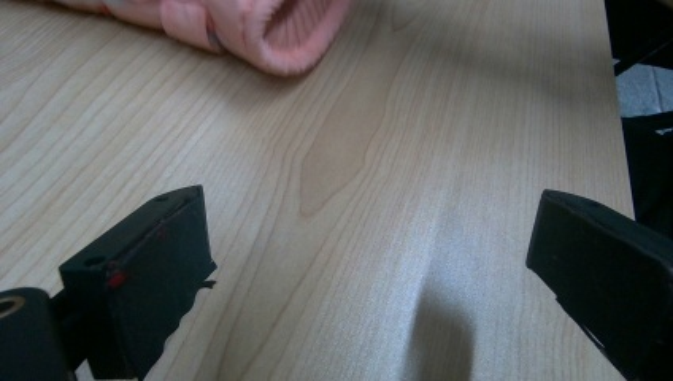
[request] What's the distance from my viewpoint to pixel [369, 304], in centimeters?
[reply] 10.8
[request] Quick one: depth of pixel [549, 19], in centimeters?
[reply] 22.2
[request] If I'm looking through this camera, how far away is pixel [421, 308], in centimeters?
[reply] 11.0
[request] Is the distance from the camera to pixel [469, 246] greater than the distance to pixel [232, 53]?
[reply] nope
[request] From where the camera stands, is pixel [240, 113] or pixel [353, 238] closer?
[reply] pixel [353, 238]
